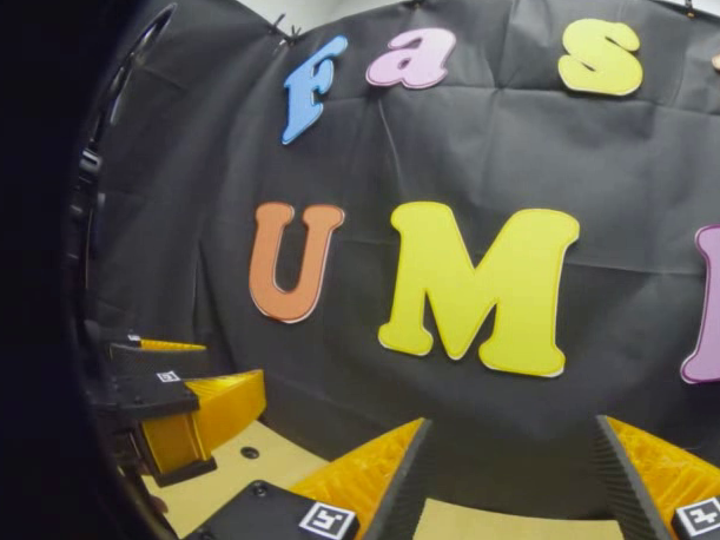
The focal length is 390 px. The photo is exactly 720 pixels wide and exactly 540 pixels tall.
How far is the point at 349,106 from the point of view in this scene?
98.6 centimetres

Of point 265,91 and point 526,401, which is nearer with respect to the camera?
point 526,401

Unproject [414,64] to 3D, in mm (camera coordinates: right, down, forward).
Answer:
(89, -603, 879)

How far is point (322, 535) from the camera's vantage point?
0.238 feet

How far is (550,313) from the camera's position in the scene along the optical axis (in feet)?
1.98

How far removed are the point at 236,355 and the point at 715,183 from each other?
1.28 m

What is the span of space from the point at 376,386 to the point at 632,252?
1.928 ft

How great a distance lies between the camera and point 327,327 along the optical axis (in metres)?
0.90

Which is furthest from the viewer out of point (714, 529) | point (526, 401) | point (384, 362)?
point (384, 362)

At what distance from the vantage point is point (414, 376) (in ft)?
2.38

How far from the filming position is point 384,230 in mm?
829

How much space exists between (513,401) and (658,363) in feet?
0.89

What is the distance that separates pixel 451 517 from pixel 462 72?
115.1 cm

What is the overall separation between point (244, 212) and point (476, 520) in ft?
3.62

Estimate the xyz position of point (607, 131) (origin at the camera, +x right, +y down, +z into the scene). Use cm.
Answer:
(45.6, -32.8, 60.6)

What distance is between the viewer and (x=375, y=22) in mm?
1034

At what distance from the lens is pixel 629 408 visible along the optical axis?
1.643 ft

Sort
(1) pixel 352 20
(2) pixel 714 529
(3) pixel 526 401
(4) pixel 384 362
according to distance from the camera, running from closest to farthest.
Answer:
1. (2) pixel 714 529
2. (3) pixel 526 401
3. (4) pixel 384 362
4. (1) pixel 352 20

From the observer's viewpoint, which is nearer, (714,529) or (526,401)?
(714,529)

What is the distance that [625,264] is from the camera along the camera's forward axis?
1.795ft

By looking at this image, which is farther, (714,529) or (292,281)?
(292,281)

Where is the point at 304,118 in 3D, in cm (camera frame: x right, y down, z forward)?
(-19.9, -50.4, 108.7)

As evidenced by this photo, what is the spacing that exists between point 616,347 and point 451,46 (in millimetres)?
897
